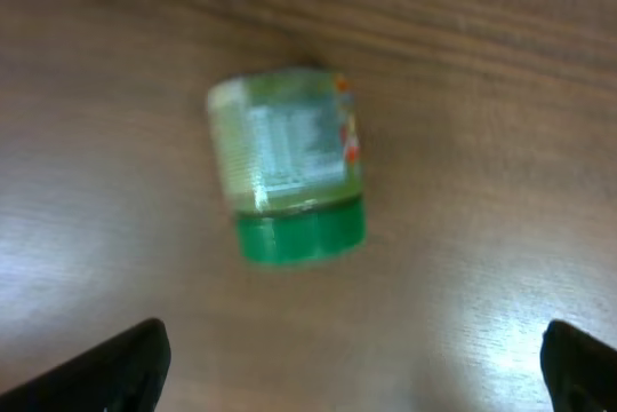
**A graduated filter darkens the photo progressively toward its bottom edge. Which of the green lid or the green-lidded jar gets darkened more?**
The green lid

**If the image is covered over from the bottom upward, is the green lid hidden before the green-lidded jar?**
Yes

